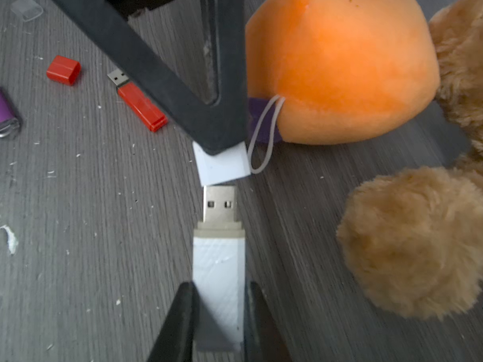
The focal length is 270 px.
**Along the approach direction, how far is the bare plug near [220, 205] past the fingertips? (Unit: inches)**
Around 0.4 in to go.

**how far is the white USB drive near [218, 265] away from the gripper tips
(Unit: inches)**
Roughly 0.6 in.

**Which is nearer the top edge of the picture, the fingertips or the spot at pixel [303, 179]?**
The spot at pixel [303, 179] is nearer the top of the picture than the fingertips.

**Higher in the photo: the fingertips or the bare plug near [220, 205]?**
In the photo, the bare plug near [220, 205] appears higher than the fingertips.

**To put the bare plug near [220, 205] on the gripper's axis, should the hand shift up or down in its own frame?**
It's up.

